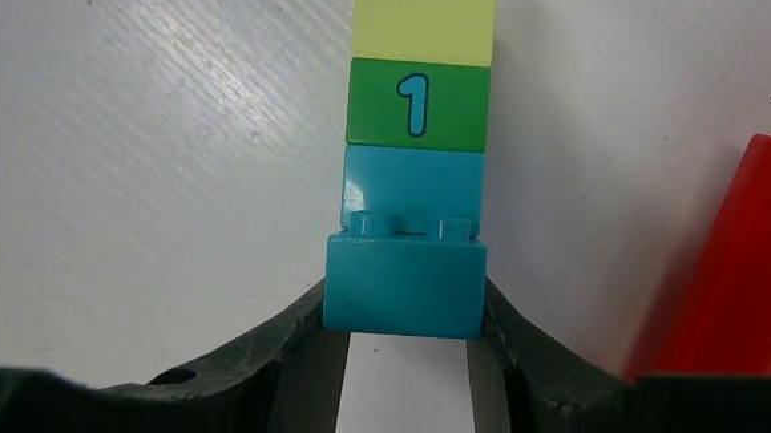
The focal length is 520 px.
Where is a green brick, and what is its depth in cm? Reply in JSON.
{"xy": [391, 113], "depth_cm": 11.3}
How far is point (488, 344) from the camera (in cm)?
9.7
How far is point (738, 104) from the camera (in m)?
0.15
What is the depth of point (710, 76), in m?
0.15
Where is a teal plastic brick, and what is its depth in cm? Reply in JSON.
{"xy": [414, 186], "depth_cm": 11.5}
